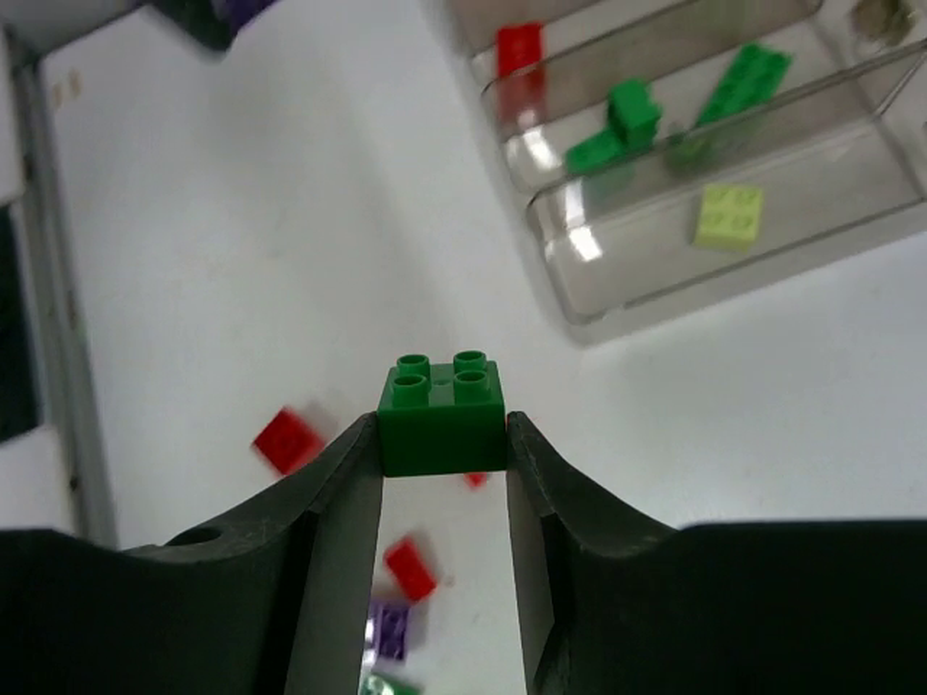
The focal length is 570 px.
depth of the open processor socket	Not visible
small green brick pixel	(442, 416)
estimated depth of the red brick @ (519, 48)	38 centimeters
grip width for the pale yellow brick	3 centimeters
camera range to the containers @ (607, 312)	34 centimeters
